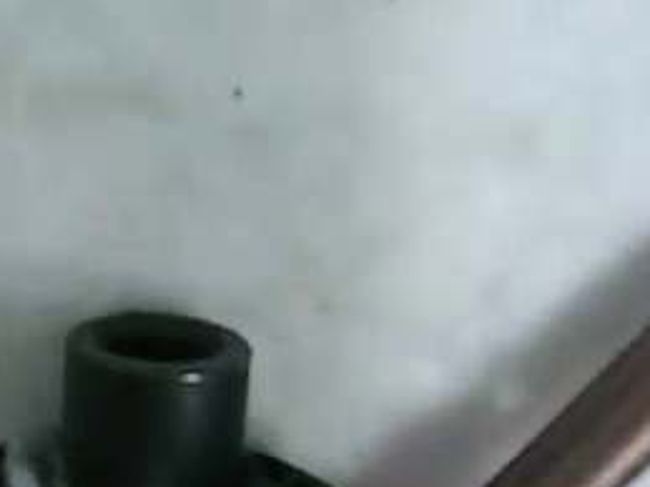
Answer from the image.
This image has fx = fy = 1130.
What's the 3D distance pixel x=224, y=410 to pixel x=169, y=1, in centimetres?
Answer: 4.5 cm
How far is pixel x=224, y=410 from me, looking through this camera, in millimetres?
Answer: 120 mm
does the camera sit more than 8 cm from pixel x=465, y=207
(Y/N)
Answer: Y
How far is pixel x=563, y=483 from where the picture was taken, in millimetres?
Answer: 142 mm
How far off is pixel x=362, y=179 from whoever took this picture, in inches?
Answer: 5.3 in
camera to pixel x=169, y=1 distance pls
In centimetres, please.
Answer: 12.4 cm
